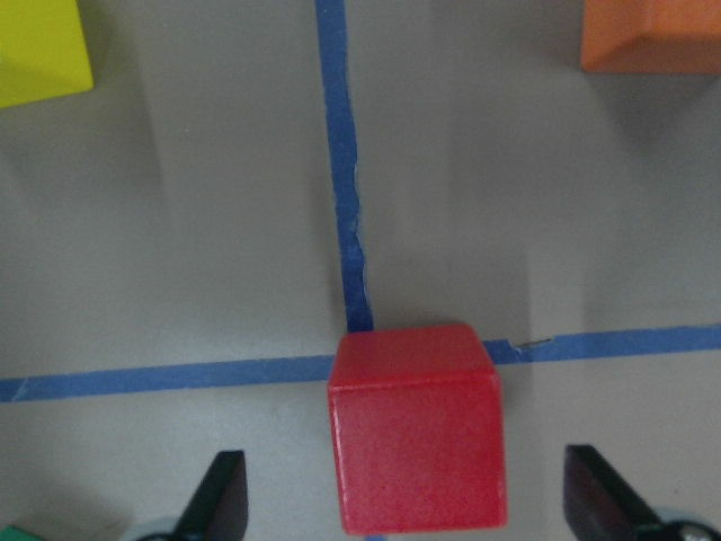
Point (53, 511) lies at roughly 21.9 centimetres from the camera.
Relative to the camera, point (165, 87) sits at a depth of 18.5 centimetres.
Of the two, point (34, 156) and point (488, 472), the farther is point (34, 156).
Of point (0, 249) and point (394, 352), the one in front from the camera's view is point (394, 352).
